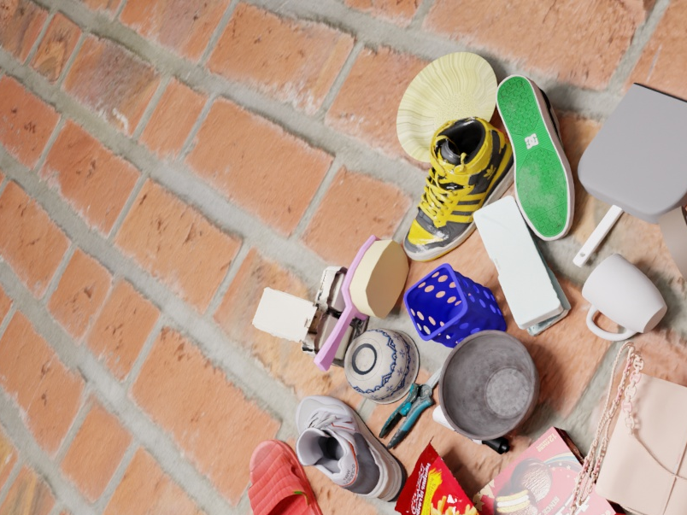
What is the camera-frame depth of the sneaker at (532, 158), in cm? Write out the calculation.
Opposite edges: (519, 75), (554, 240)
Physical size across the line of sight ≈ 23.8 cm
Apparent size = √((554 − 519)² + (240 − 75)²) = 169 px
Focal length ≈ 780 px
Depth = focal length × physical size / apparent size = 780 × 23.8 / 169 = 109.8 cm
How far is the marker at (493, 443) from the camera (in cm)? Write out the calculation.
Opposite edges: (432, 413), (509, 449)
Physical size across the line of sight ≈ 11.6 cm
Apparent size = √((509 − 432)² + (449 − 413)²) = 85 px
Depth = focal length × physical size / apparent size = 780 × 11.6 / 85 = 106.4 cm
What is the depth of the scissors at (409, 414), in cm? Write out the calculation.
Opposite edges: (440, 370), (386, 445)
Physical size across the line of sight ≈ 13.5 cm
Apparent size = √((440 − 386)² + (445 − 370)²) = 92 px
Depth = focal length × physical size / apparent size = 780 × 13.5 / 92 = 114.5 cm
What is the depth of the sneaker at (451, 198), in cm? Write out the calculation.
Opposite edges: (473, 117), (434, 259)
Physical size across the line of sight ≈ 21.4 cm
Apparent size = √((473 − 434)² + (259 − 117)²) = 147 px
Depth = focal length × physical size / apparent size = 780 × 21.4 / 147 = 113.6 cm
